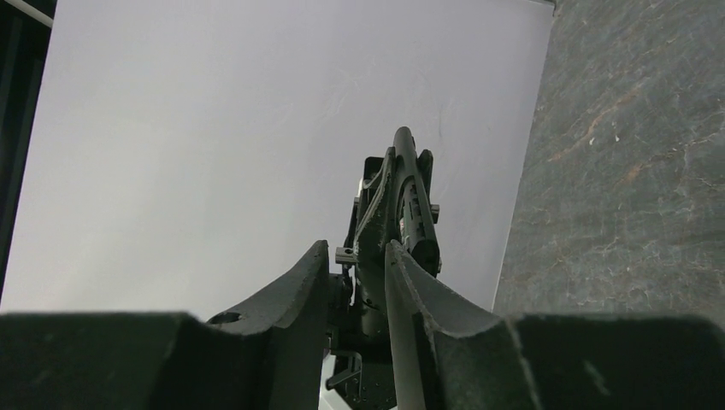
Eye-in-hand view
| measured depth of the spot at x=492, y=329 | 3.9 cm |
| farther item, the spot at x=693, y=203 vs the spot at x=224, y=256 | the spot at x=224, y=256 |
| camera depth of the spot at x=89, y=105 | 71.3 cm |
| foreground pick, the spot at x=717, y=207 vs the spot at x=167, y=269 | the spot at x=717, y=207 |
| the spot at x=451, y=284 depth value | 74.4 cm |
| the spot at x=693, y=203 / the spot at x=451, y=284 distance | 46.6 cm |
